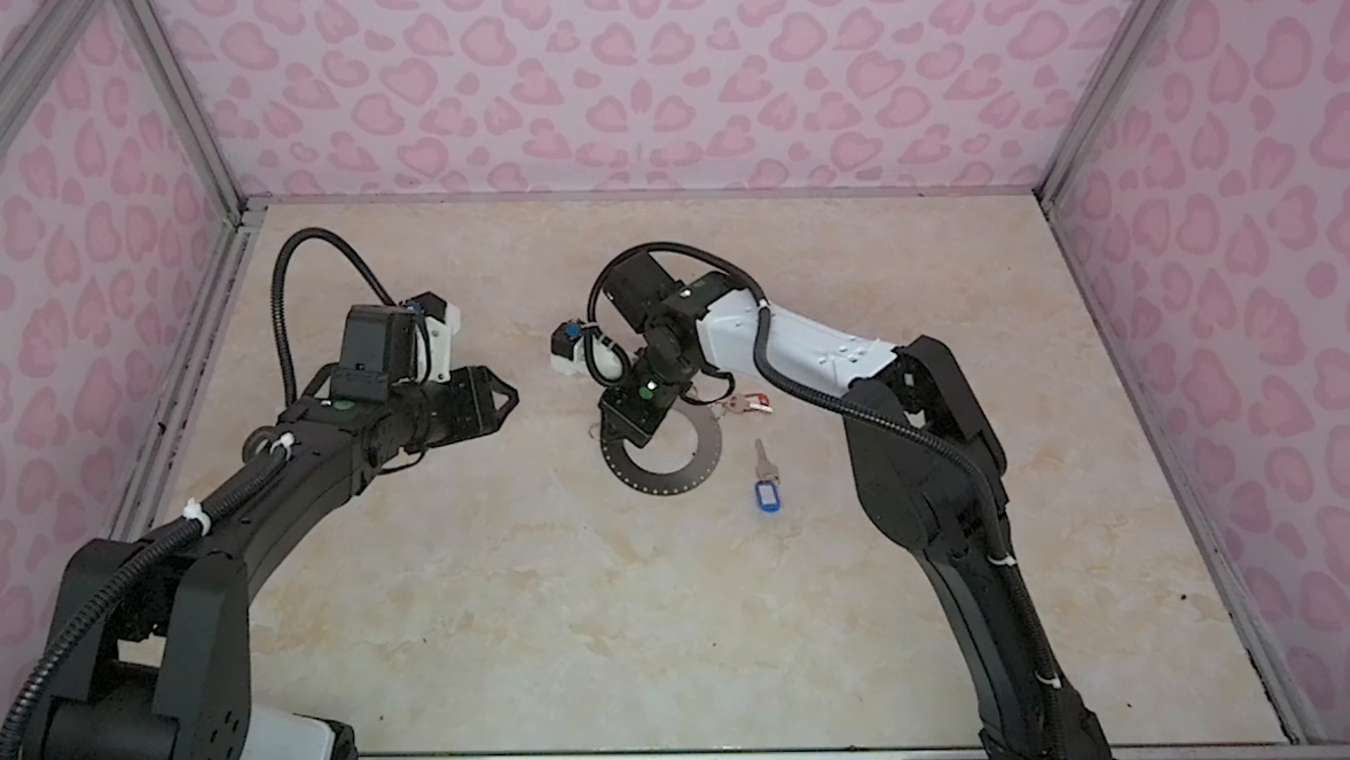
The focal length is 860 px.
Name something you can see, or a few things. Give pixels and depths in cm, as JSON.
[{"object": "key with blue tag", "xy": [768, 499], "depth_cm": 92.6}]
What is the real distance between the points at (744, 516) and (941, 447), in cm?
42.4
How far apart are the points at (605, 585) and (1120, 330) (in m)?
0.760
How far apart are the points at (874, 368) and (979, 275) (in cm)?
61.0
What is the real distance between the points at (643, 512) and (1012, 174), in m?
0.753
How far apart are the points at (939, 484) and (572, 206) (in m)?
0.717
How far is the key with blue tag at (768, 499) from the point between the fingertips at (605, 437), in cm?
19.1
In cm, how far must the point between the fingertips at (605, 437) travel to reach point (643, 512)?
9.5
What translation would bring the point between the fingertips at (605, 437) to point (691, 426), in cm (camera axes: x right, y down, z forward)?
10.0, -0.8, 2.0
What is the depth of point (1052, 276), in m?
1.142
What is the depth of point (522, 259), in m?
1.157
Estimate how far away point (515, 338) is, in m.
1.081
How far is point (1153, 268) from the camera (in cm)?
105.7
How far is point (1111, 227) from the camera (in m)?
1.142
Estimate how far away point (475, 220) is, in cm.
121.4
